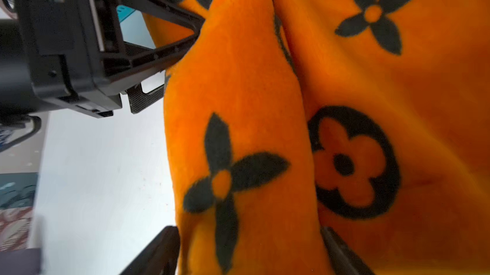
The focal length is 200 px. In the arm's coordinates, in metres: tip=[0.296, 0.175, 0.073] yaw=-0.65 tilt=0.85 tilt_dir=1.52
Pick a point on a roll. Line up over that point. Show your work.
Roll: at (237, 132)
Spot straight below the gripper: (245, 236)
Offset right in the picture ≈ 0.004 m
Offset up in the picture ≈ 0.044 m
Picture right, in the arm's axes = (cos(yaw), sin(yaw)) = (cos(-0.65), sin(-0.65)) = (0.796, -0.605)
Picture up, in the arm's axes = (-sin(yaw), cos(yaw)) = (0.605, 0.796)
Move = offset right × picture right + offset up × picture up = 0.004 × (0.796, -0.605) + 0.044 × (0.605, 0.796) = (0.030, 0.033) m
New position = tip + move = (0.296, 0.175) + (0.030, 0.033) = (0.326, 0.208) m
Length of the move = √(0.030² + 0.033²) = 0.045 m
Lined up before the move (within 0.02 m)? 0.045 ≥ 0.02, so no
